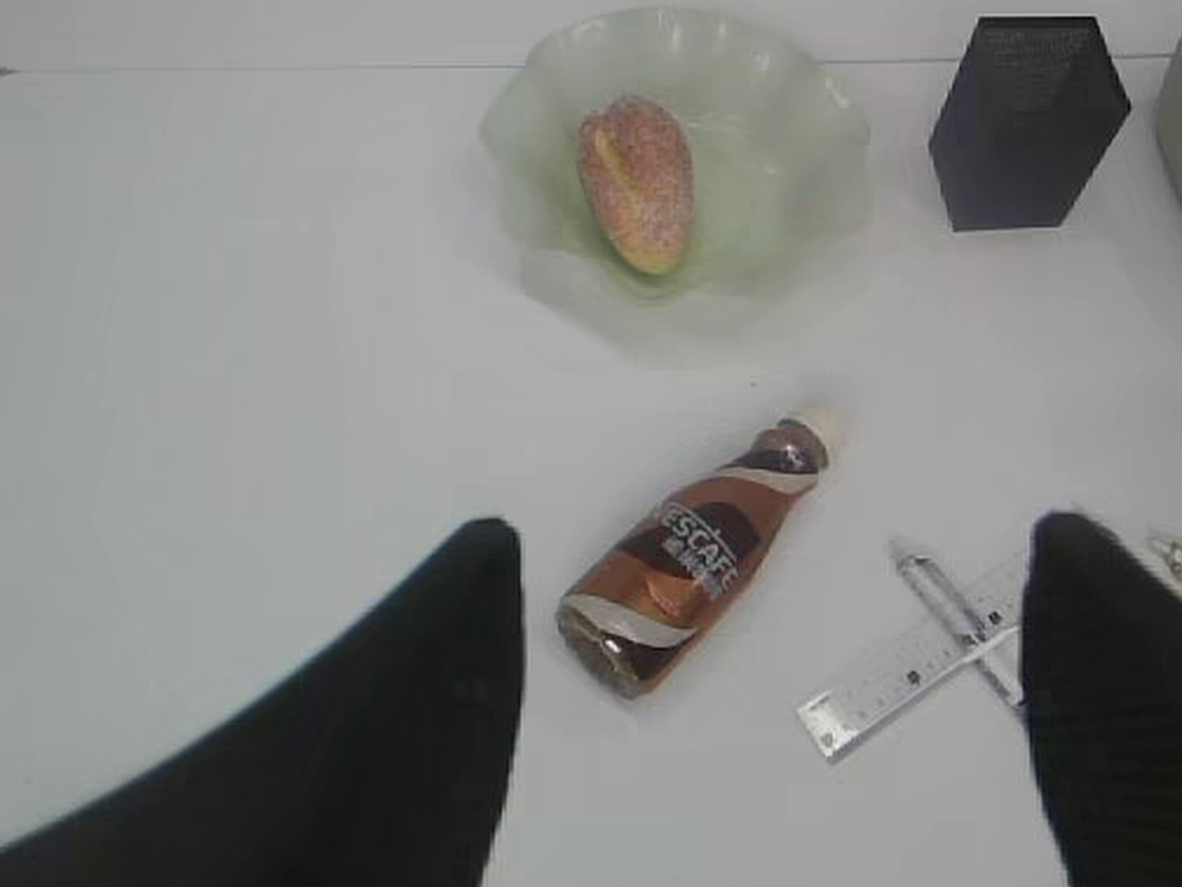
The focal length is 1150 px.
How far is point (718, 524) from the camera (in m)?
0.524
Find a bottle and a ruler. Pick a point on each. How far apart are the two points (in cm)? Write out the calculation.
Bottle: at (664, 585), depth ≈ 50.2 cm
Ruler: at (925, 655), depth ≈ 55.7 cm
Difference across the image ≈ 13.0 cm
Depth difference = 55.7 - 50.2 = 5.5 cm
Total distance = sqrt(difference across the image^2 + depth difference^2) = sqrt(13.0^2 + 5.5^2) = 14.1 cm
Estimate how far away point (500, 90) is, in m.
0.717
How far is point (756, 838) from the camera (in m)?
0.508
